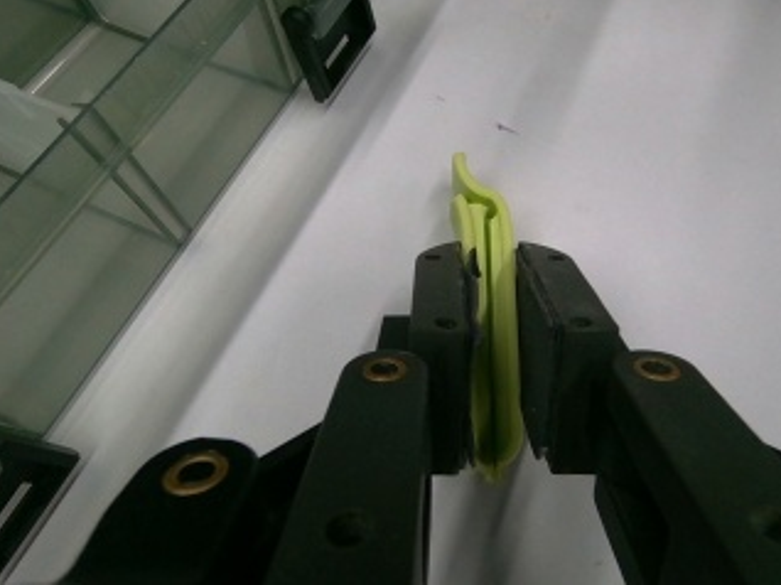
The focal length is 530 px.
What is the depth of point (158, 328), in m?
0.111
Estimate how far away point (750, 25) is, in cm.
15.1
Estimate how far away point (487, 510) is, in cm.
9.8
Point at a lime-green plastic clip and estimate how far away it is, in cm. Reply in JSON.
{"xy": [482, 219], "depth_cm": 10.1}
